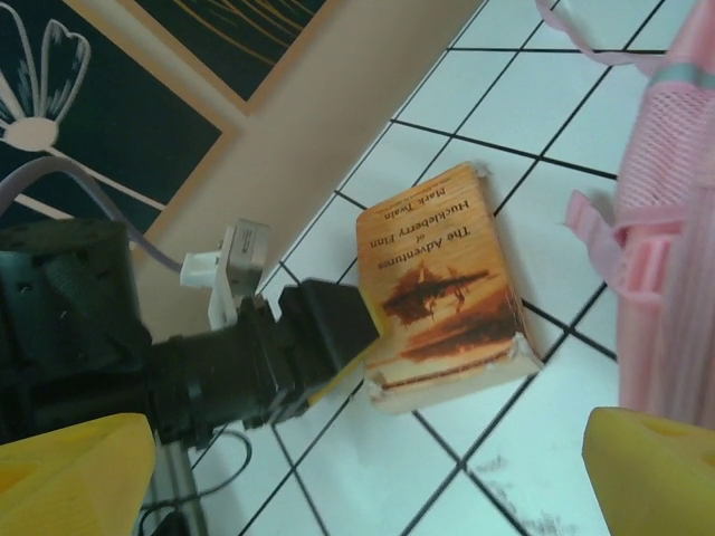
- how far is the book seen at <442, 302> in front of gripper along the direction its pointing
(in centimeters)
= 18.5
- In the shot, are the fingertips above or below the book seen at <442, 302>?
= below
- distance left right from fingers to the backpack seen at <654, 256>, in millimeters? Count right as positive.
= 128
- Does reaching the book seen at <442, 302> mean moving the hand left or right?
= right
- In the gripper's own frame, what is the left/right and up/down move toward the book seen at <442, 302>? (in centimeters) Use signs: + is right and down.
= [5.4, 7.5]
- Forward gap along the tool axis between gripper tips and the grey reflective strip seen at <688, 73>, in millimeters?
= 168
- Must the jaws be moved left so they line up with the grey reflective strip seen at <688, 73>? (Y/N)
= N
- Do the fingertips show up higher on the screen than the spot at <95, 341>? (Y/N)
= N
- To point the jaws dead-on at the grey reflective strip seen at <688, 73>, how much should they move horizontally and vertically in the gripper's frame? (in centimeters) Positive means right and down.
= [16.0, -6.4]
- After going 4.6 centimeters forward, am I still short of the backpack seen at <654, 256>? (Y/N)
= Y
